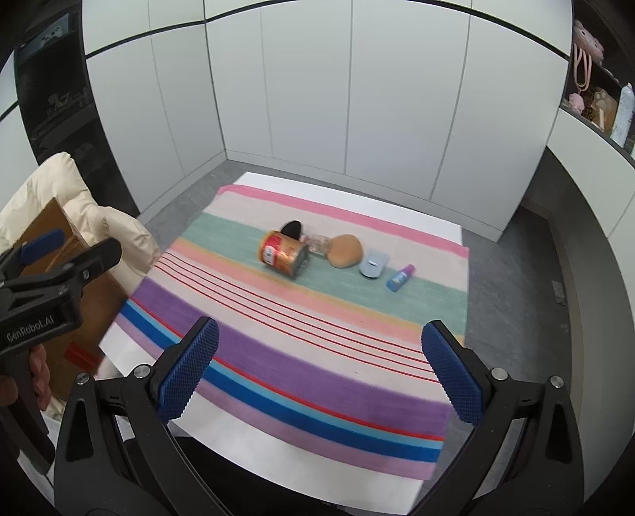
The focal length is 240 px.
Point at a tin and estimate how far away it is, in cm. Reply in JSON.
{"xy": [284, 253], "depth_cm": 35.6}
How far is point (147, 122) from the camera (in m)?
0.916
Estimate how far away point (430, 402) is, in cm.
25.0
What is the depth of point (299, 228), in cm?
41.7
